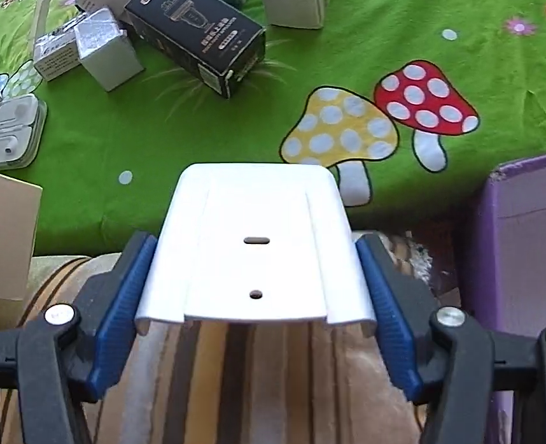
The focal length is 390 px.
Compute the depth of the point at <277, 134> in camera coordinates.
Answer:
0.219 m.
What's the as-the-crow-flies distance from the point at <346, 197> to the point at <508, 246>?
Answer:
0.101 m.
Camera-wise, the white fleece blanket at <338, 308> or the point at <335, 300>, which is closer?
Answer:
No white fleece blanket in view, so I can't say.
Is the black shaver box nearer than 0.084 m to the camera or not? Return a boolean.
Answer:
False
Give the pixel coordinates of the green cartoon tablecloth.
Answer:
<473, 27>
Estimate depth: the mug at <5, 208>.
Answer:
I can't answer that: there isn't a mug in the photo.
